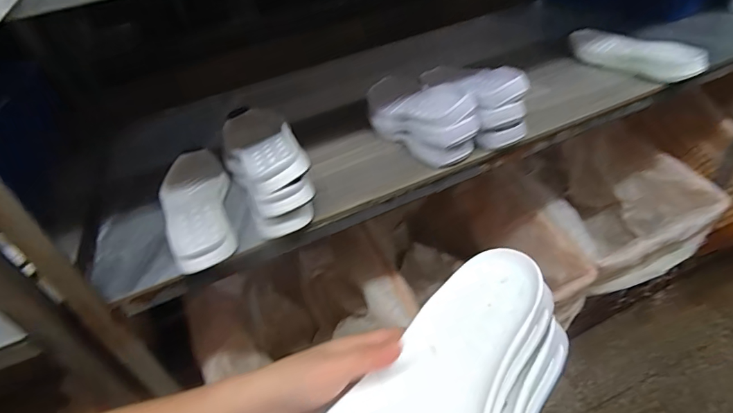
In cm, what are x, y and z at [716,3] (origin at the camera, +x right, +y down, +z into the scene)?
(89.5, -52.0, 106.5)

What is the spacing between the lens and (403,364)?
0.320 metres

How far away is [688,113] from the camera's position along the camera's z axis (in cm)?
131.1

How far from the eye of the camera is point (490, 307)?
0.353 metres

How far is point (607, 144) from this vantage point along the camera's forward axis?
145.7 centimetres

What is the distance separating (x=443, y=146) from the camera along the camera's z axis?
66.6 centimetres

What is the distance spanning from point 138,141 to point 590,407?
59.72 inches

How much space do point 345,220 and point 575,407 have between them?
3.595 ft

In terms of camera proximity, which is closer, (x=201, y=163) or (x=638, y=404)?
(x=201, y=163)

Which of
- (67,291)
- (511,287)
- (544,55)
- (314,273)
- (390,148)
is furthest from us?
(314,273)

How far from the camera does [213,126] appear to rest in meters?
1.109

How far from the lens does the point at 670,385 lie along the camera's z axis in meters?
1.296

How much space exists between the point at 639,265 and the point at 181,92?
1734 mm

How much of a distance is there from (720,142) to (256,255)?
147.7 centimetres

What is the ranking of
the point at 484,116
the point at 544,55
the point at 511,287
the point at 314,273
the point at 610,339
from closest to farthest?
the point at 511,287 < the point at 484,116 < the point at 544,55 < the point at 314,273 < the point at 610,339

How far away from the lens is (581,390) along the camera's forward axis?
4.337 ft

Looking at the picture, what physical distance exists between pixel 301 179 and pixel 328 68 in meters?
0.673

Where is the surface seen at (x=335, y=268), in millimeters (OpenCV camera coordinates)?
(-93, 186, 1251)

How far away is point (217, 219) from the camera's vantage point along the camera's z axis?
2.170 ft

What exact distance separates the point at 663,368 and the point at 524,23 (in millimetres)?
1173

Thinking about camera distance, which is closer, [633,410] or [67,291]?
[67,291]

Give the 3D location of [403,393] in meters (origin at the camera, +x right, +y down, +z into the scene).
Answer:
(0.027, 0.137, 0.305)

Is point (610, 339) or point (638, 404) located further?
point (610, 339)
